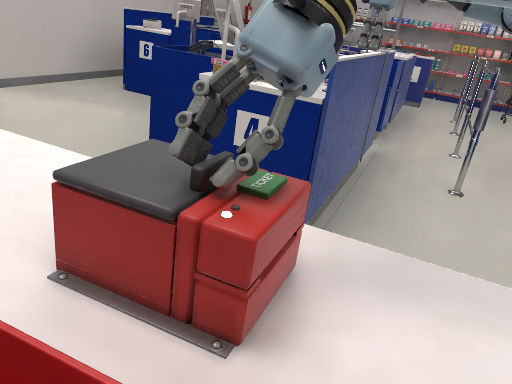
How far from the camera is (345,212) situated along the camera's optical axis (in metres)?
2.843

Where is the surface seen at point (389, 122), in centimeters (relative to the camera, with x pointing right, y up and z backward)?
(170.4, 88.7, -538.1)

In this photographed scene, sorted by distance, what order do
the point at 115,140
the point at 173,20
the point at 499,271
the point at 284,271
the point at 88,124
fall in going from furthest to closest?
the point at 173,20 → the point at 88,124 → the point at 115,140 → the point at 499,271 → the point at 284,271

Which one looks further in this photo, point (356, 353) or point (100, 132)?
point (100, 132)

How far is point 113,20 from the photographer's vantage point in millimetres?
6018

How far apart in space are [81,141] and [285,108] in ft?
11.296

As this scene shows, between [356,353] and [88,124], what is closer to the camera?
[356,353]

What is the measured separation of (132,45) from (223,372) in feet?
18.201

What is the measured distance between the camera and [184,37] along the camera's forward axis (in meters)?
5.003

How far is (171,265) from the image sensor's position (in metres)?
0.331

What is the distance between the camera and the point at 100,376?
0.559ft

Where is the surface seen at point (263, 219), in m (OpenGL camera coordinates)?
(0.006, -0.021, -0.321)

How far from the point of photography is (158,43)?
511.2cm

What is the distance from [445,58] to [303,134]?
26.284ft

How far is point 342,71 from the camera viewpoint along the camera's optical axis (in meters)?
2.189

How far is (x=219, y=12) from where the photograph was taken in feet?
8.755

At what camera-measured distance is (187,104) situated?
269.3 cm

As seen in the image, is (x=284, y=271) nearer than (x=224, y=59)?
Yes

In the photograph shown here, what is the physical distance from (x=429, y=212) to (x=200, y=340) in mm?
3008

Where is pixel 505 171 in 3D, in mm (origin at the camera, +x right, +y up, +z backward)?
(2577, 212, -4354)

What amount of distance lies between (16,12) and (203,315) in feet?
17.970

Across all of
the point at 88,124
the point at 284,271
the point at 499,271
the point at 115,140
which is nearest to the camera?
the point at 284,271

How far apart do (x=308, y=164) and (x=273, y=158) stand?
0.200 m
